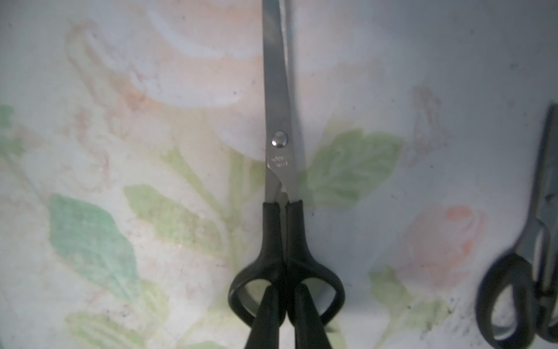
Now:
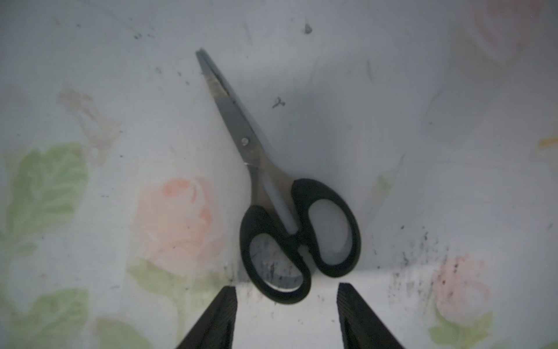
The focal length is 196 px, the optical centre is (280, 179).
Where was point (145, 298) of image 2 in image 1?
[368, 304]
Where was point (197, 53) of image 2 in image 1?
[550, 103]
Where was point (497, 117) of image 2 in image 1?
out of view
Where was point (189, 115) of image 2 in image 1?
[508, 154]
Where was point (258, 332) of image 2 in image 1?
out of view
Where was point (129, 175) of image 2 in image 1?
[426, 186]
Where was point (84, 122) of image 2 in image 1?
[419, 121]
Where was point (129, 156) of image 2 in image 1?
[437, 169]
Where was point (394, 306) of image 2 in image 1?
out of view
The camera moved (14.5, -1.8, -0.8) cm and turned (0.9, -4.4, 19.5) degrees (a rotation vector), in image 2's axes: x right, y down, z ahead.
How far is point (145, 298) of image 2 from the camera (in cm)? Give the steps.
In image 1: (368, 304)
Lens distortion: small, but non-square pixels can throw off triangulation
Depth ≈ 10.5 cm
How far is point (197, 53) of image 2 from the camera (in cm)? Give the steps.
In image 1: (550, 103)
Lens distortion: small, but non-square pixels can throw off triangulation
Depth ≈ 8.6 cm
